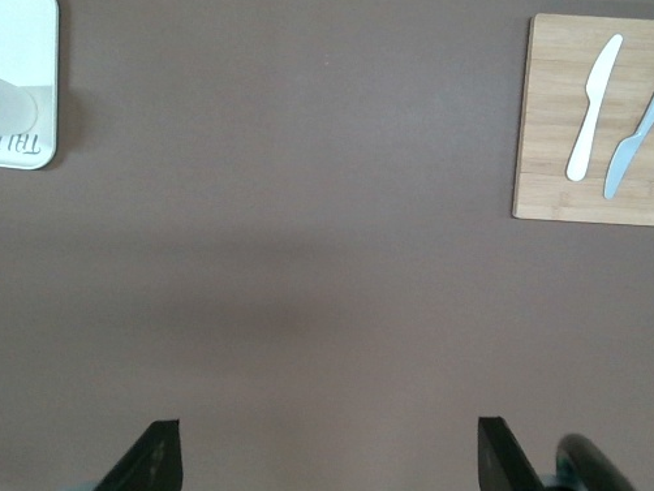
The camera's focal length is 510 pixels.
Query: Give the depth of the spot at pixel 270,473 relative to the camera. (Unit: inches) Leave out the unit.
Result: 27.1
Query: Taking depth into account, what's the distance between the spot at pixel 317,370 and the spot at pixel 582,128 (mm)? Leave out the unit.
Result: 447
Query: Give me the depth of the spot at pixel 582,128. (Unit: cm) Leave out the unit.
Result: 58.0
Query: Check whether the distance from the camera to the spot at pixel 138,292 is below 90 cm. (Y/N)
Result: Y
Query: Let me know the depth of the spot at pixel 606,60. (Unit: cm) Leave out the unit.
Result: 56.9
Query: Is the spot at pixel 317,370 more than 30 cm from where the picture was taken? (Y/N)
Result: Y
